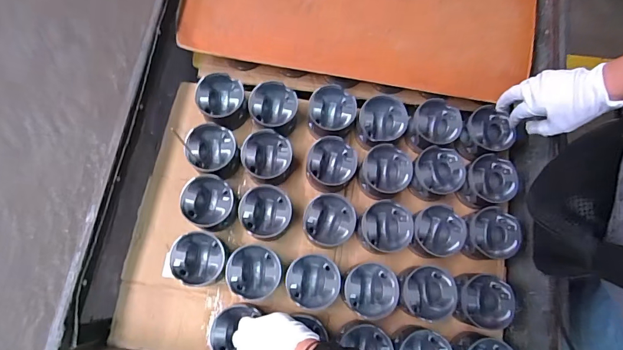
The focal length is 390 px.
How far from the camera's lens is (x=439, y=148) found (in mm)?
703

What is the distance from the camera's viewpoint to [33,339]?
3.755 feet

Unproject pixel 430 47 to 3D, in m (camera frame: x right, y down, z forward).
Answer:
(0.225, -0.242, 0.734)

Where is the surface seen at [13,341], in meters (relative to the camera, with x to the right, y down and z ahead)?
(-0.878, 0.491, 1.141)

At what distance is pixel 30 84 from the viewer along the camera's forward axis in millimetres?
1290

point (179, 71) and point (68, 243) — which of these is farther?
point (68, 243)

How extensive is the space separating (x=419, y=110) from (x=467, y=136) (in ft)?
0.326

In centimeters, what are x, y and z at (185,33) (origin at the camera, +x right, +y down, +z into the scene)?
(-23.2, -26.0, 71.3)

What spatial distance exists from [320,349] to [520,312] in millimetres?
396

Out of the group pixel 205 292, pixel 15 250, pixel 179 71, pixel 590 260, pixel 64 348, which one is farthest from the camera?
pixel 15 250

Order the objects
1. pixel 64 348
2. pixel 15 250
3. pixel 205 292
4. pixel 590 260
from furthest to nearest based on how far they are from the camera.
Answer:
pixel 15 250, pixel 205 292, pixel 64 348, pixel 590 260

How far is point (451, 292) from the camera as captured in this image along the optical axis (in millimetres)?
639

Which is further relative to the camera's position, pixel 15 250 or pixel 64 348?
pixel 15 250

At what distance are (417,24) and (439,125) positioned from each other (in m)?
0.201

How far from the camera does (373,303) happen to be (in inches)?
25.84

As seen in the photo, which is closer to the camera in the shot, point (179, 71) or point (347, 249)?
point (347, 249)

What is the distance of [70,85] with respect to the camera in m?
1.334

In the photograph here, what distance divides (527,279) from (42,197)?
54.52 inches

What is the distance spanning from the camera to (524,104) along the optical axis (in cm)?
58.0

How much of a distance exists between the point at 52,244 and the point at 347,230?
41.62 inches

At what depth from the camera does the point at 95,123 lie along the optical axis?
1326 millimetres

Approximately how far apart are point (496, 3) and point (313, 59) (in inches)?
14.86

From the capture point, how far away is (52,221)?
1.239 metres
